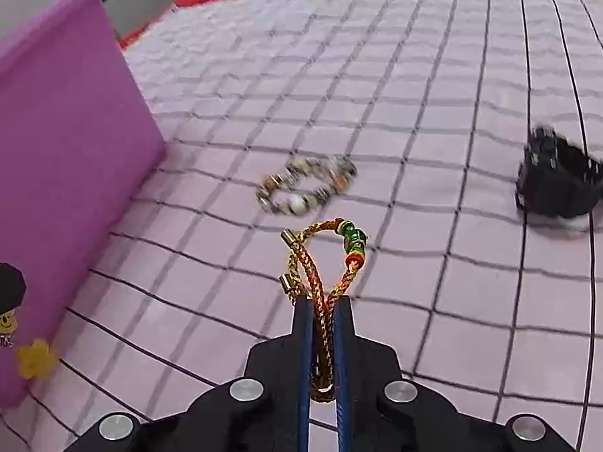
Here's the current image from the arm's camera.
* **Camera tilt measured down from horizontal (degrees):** 47 degrees
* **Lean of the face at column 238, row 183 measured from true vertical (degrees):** 90 degrees
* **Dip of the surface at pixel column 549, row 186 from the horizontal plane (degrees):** 75 degrees
